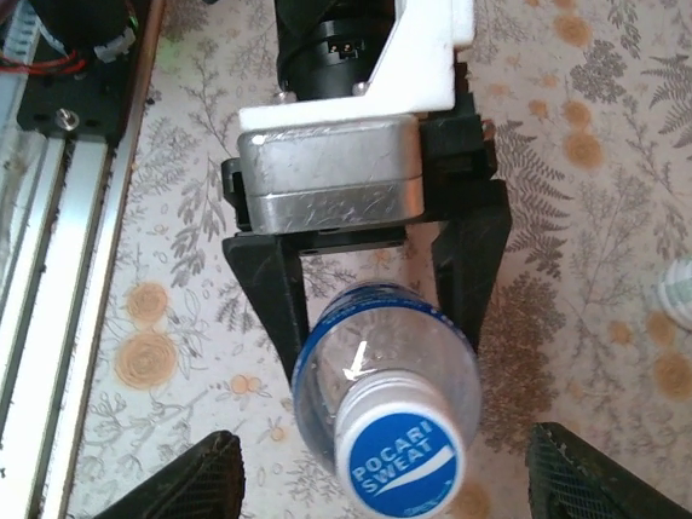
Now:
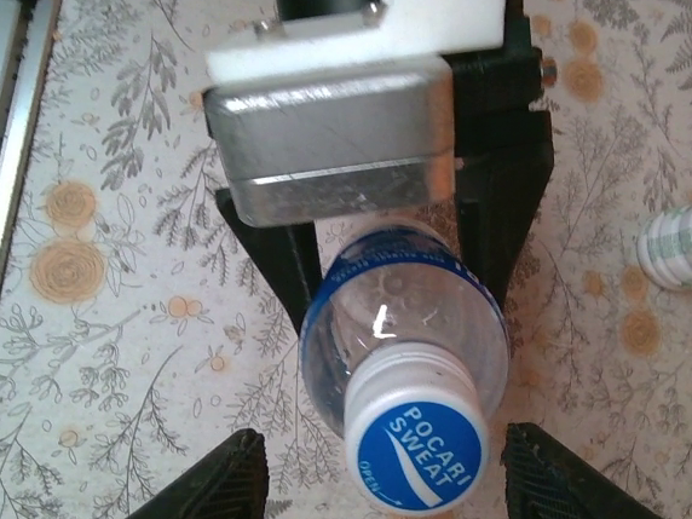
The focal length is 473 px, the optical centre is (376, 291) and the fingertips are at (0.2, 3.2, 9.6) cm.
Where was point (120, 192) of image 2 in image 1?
[187, 288]
